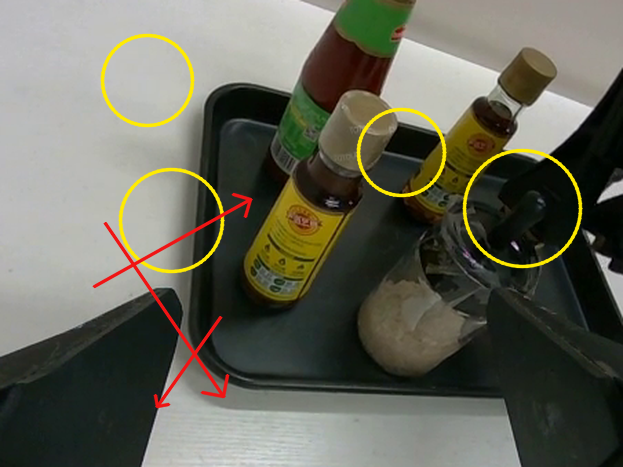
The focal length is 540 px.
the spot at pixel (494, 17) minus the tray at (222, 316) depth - 29 cm
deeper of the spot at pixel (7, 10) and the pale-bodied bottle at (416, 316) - The spot at pixel (7, 10)
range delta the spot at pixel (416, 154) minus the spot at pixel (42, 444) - 39 cm
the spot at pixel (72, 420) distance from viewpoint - 10 cm
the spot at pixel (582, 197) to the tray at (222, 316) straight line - 21 cm
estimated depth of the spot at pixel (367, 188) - 43 cm
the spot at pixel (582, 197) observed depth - 27 cm
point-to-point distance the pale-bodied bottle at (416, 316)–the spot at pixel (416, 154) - 21 cm
